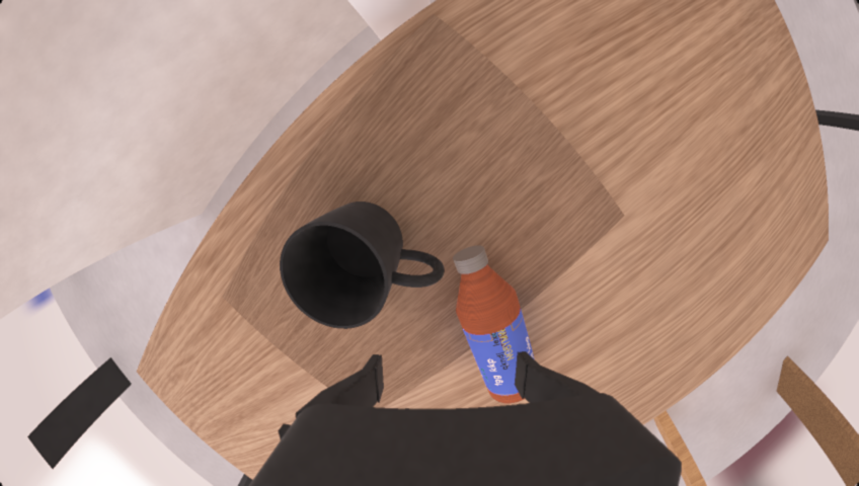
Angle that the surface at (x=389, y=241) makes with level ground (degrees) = 88
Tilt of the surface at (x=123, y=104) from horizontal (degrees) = 90
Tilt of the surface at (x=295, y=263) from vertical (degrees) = 1
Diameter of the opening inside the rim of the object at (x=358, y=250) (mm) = 87
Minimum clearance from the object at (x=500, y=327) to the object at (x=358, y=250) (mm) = 10
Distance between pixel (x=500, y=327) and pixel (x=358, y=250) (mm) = 162
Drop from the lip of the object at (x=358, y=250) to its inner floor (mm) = 88
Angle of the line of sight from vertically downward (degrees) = 20
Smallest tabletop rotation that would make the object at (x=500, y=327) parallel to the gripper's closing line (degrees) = 69
